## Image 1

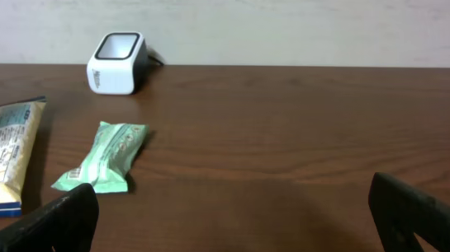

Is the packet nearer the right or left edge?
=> left
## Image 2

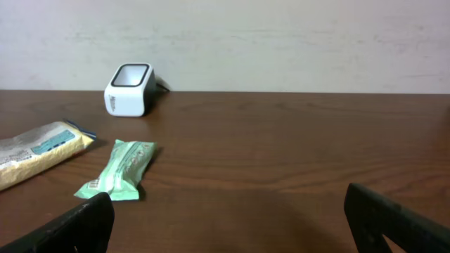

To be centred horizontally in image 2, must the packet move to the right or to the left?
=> right
